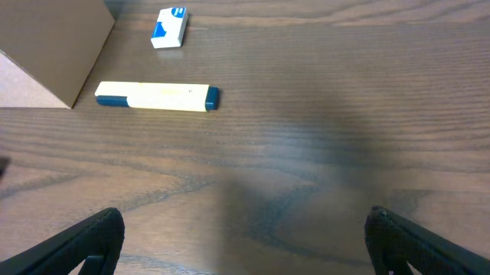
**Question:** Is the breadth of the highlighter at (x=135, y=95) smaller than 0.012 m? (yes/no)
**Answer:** no

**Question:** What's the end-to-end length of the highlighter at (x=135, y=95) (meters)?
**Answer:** approximately 0.119 m

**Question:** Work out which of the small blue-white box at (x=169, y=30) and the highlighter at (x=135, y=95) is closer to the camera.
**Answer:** the highlighter

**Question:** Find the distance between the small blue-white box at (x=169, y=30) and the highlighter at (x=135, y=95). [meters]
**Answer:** approximately 0.089 m

